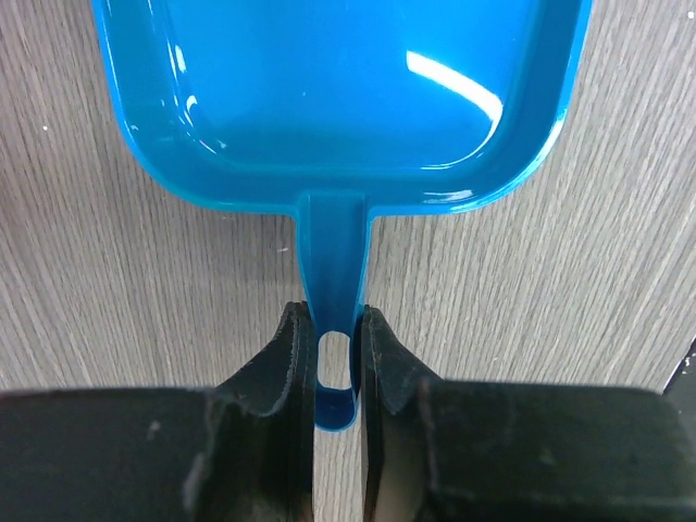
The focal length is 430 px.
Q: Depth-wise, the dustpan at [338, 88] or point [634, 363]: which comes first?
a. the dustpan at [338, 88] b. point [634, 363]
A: a
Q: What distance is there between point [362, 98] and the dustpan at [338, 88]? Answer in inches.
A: 0.3 inches
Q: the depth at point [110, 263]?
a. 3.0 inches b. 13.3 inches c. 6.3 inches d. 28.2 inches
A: c
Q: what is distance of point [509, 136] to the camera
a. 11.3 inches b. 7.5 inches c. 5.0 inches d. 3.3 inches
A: c
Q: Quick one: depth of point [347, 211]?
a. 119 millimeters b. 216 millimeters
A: a
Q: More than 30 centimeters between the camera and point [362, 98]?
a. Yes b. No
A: b
